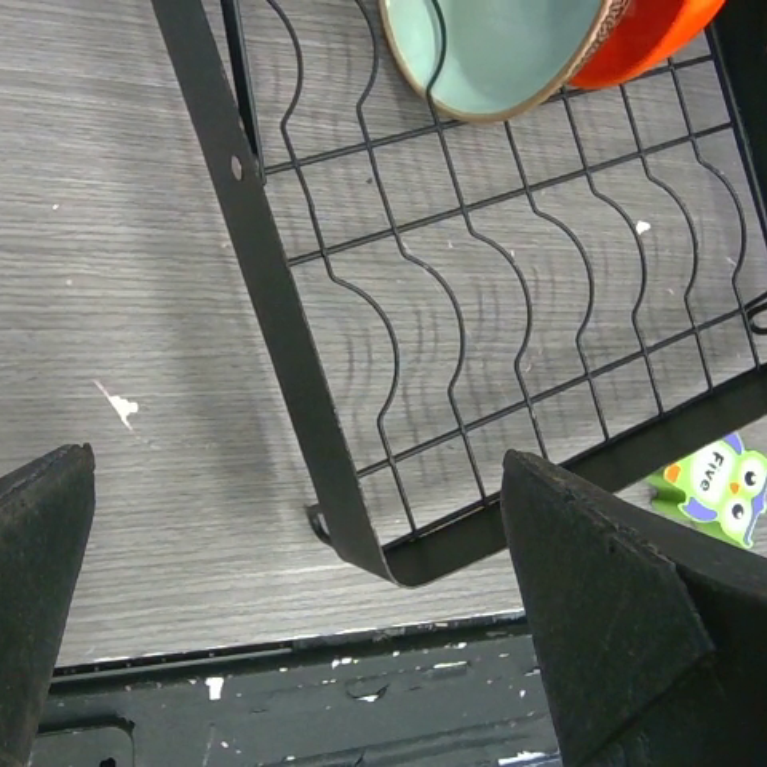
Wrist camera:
left or right from the gripper to the teal bowl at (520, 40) = Right.
fingertip-to-green owl block distance = 28.7 centimetres.
the dish rack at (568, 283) ahead of fingertips along the gripper's pointing direction = 17.6 centimetres.
the teal bowl ahead of fingertips along the gripper's pointing direction = 20.6 centimetres.
lateral correction for the dish rack = Right.
